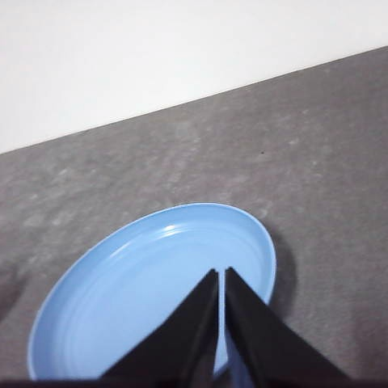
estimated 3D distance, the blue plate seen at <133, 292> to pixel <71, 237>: 16.5 cm.
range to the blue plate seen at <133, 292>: 32.5 cm.
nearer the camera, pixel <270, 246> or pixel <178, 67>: Pixel <270, 246>.
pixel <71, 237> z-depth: 45.5 cm.
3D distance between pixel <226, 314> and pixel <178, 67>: 65.7 cm.
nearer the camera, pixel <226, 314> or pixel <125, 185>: Pixel <226, 314>.
